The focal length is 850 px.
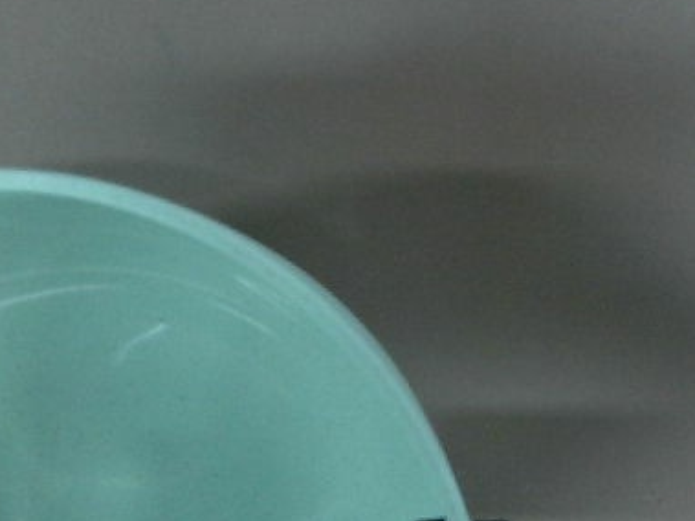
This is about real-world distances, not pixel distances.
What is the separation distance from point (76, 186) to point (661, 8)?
13.0 centimetres

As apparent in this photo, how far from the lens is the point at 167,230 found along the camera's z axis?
0.169m

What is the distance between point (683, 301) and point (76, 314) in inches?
5.34

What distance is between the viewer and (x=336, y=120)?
0.639ft

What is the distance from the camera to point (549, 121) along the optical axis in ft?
0.629

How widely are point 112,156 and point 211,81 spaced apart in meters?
0.029

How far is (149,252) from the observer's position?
17.2cm

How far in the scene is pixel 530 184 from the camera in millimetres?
194

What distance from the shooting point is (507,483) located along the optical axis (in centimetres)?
20.5

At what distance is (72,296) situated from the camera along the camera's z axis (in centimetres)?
17.8

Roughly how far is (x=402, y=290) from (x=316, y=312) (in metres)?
0.032

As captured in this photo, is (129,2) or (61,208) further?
(129,2)

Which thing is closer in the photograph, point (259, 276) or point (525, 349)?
point (259, 276)

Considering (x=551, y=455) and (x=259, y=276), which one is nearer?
(x=259, y=276)

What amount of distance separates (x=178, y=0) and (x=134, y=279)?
64mm

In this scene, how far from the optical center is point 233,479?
187 mm

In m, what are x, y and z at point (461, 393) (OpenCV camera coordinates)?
(0.027, 0.032, 0.202)

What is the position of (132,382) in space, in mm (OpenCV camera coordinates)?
(-46, 26, 185)

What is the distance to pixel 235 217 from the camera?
199mm

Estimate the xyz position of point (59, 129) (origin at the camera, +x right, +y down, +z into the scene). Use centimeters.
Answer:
(-6.5, -3.0, 19.9)

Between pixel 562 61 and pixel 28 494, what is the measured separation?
0.152 meters
